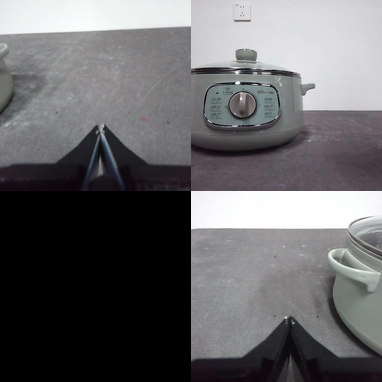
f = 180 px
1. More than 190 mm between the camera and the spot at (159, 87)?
yes
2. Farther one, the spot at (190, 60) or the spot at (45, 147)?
the spot at (190, 60)
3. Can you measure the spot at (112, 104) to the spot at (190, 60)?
256 mm
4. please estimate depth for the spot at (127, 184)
61 mm
